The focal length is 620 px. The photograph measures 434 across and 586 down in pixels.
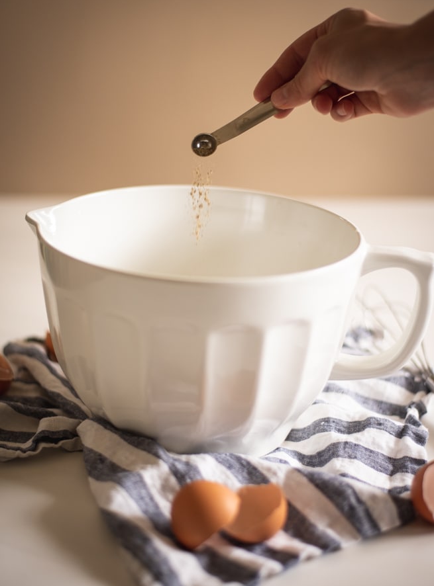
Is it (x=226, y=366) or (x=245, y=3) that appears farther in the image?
(x=245, y=3)

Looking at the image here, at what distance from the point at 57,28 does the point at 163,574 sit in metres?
1.25

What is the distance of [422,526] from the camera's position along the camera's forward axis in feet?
1.60

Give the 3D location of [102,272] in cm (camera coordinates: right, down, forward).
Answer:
(-8, -1, 44)

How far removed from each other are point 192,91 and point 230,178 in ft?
0.78

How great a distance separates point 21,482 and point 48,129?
1.10 m

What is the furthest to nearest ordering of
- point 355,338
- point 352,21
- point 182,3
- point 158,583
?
point 182,3 → point 355,338 → point 352,21 → point 158,583

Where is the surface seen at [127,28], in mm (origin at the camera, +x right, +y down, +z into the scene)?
(-201, -595, 1388)

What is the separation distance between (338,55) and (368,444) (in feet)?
1.23

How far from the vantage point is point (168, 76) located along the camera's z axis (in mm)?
1448

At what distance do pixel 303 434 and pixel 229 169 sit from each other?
1082mm

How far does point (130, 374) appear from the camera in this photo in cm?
47

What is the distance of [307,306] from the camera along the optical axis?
459 millimetres

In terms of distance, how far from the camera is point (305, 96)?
68 centimetres

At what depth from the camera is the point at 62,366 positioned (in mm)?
551

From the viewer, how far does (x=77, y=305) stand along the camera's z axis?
0.48m

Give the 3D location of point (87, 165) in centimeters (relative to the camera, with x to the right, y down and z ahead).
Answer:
(-31, -31, 150)

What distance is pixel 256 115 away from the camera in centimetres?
69

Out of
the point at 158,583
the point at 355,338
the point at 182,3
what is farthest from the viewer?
the point at 182,3

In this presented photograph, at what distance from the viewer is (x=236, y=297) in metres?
0.43

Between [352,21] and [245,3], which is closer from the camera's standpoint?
[352,21]

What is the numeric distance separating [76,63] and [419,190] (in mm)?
988
